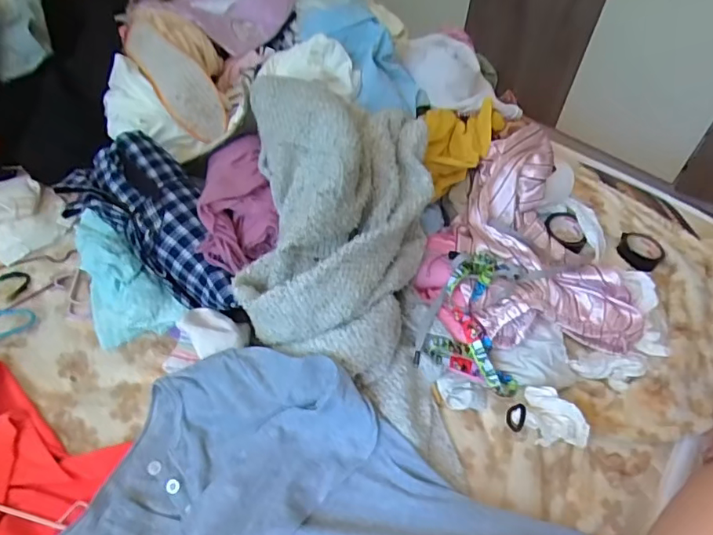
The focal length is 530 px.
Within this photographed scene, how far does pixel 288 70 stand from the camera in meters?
0.756

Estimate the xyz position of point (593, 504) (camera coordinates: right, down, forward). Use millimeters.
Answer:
(246, 246, 554)

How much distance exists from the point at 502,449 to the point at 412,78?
1.806 ft

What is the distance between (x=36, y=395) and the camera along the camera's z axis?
605 millimetres

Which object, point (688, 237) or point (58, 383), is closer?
point (58, 383)

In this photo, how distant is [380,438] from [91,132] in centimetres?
55.9

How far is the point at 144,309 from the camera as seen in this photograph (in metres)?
0.650

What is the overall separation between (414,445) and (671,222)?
0.595 m

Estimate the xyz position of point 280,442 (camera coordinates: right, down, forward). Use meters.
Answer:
(-0.081, 0.186, 0.568)

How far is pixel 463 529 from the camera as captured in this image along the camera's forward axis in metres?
0.535

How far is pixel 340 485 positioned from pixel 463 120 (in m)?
0.572

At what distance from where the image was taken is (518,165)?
750mm

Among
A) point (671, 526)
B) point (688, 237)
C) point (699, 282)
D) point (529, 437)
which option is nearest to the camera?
point (671, 526)

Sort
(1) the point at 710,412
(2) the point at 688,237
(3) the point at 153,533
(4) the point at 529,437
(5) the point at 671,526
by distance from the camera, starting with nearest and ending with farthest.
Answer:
1. (5) the point at 671,526
2. (3) the point at 153,533
3. (4) the point at 529,437
4. (1) the point at 710,412
5. (2) the point at 688,237

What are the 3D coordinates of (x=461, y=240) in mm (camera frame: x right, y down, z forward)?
(142, -36, 719)

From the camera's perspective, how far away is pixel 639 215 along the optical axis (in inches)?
34.54

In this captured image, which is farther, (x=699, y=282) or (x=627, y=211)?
(x=627, y=211)

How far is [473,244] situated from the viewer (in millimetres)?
712

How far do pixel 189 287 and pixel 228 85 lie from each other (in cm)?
37.9

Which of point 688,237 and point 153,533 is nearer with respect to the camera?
point 153,533

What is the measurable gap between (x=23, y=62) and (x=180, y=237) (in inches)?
16.08

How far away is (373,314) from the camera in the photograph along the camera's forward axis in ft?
1.887

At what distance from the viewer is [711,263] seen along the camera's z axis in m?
0.814
